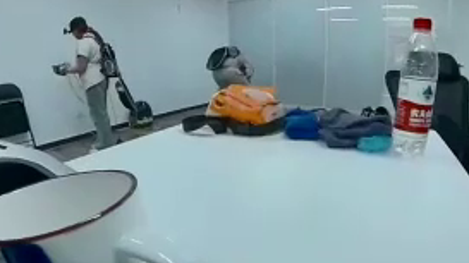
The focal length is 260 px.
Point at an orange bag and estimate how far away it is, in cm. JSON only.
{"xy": [239, 103], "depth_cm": 56.0}
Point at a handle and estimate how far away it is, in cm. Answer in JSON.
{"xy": [157, 250], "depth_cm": 9.6}
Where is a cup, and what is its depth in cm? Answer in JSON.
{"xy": [67, 234], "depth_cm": 8.9}
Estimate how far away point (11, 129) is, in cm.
274.3
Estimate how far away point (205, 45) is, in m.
5.600
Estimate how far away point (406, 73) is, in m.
0.364
